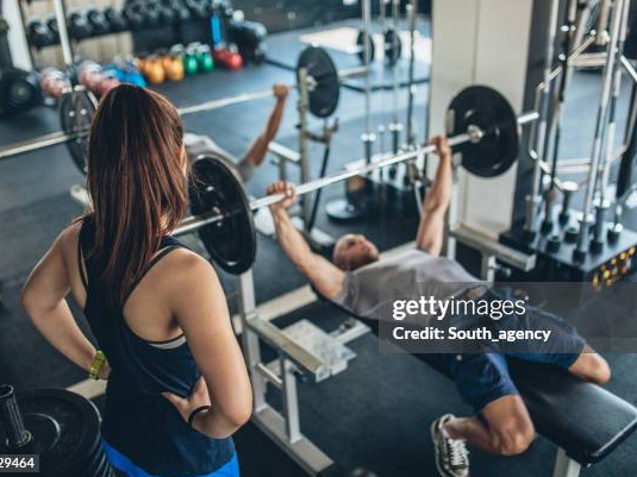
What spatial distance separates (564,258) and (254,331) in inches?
58.1

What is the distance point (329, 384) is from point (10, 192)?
3.00 m

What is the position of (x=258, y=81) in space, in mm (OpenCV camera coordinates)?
(-581, -1534, 7012)

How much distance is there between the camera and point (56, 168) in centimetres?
514

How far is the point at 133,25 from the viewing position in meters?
7.10

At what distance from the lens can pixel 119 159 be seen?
1.05m

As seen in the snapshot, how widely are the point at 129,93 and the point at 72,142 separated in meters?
2.17

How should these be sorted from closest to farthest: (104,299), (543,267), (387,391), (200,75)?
(104,299), (387,391), (543,267), (200,75)

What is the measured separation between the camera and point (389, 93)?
6131 millimetres

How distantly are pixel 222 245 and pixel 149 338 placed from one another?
1.01 meters

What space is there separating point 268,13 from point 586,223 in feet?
21.1

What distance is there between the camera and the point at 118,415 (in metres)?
1.39

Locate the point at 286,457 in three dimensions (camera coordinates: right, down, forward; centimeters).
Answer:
(-11, 73, 239)

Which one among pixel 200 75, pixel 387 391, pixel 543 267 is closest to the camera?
pixel 387 391

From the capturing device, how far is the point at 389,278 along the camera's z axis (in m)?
2.25

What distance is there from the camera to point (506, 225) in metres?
3.39

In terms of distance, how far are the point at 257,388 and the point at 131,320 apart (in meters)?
1.40

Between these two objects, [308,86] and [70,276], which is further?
[308,86]

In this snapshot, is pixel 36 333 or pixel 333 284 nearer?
pixel 333 284

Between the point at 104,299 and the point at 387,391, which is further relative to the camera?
the point at 387,391

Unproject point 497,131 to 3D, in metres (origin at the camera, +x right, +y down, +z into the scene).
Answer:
(0.68, -0.41, 2.73)

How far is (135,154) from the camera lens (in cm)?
105

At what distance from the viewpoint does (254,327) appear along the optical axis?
231 cm
